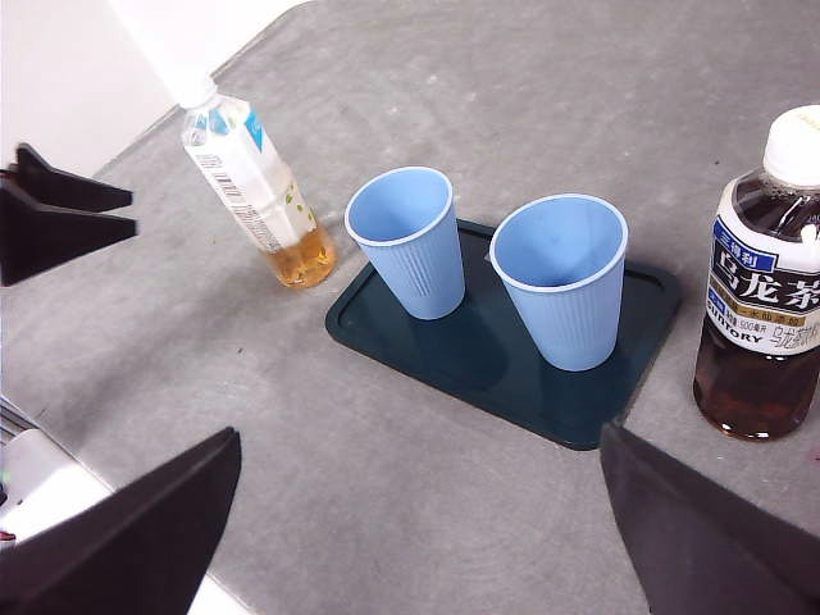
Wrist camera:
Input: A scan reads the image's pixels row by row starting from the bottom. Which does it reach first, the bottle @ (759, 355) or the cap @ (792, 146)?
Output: the bottle
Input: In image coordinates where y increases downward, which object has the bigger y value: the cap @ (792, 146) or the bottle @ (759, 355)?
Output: the bottle
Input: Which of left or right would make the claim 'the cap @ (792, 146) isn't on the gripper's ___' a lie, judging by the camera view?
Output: right
